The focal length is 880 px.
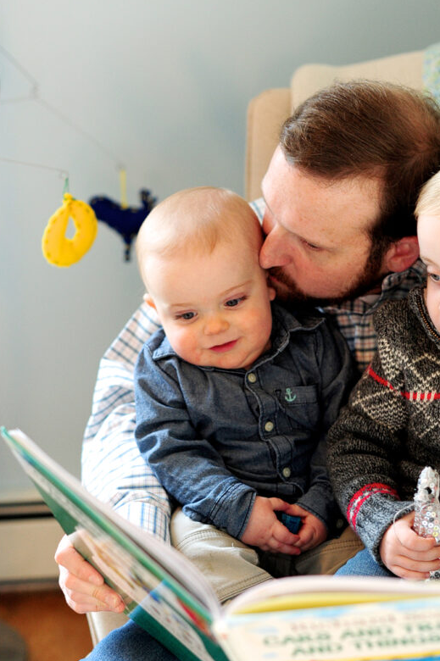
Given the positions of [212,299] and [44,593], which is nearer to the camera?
[212,299]

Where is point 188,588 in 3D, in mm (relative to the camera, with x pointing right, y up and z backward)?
(-26, -211, -710)

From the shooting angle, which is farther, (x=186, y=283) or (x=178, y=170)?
(x=178, y=170)

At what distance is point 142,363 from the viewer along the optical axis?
1.31 m

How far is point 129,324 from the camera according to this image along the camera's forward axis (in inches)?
56.6

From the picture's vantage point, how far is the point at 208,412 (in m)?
1.25

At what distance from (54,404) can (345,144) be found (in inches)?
41.7

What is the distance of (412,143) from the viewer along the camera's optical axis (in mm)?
1229

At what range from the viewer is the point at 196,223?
1.21 m

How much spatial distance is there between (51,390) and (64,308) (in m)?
0.20

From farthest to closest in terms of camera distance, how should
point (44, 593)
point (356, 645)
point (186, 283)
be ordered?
point (44, 593)
point (186, 283)
point (356, 645)

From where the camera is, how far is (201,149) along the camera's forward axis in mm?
1867

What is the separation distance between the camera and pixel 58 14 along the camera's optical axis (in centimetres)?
174

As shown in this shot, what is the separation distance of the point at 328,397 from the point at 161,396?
0.25 metres

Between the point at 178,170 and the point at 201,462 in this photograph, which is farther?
the point at 178,170

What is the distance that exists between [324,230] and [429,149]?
0.19 meters

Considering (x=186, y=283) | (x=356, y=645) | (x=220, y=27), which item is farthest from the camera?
(x=220, y=27)

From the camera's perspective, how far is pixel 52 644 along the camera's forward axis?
6.37ft

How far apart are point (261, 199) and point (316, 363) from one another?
0.31m

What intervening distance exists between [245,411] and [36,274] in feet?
2.67

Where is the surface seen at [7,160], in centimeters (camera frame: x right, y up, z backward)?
(-44, 35, -182)

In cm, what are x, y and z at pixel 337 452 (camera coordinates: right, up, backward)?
(16, -17, -120)

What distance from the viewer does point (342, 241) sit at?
1.24 m
